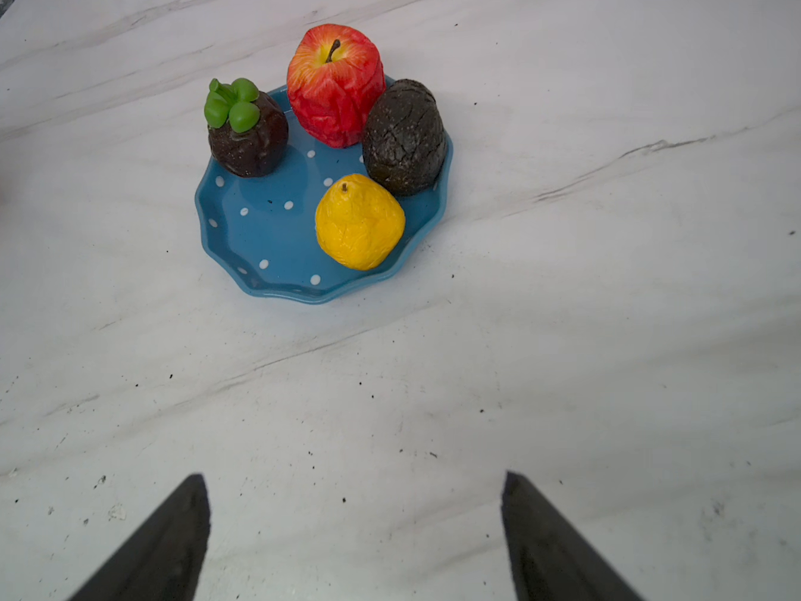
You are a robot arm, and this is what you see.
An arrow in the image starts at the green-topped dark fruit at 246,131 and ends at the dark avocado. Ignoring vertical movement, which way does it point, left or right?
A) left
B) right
B)

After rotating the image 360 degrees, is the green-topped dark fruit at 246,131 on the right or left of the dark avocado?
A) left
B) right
A)

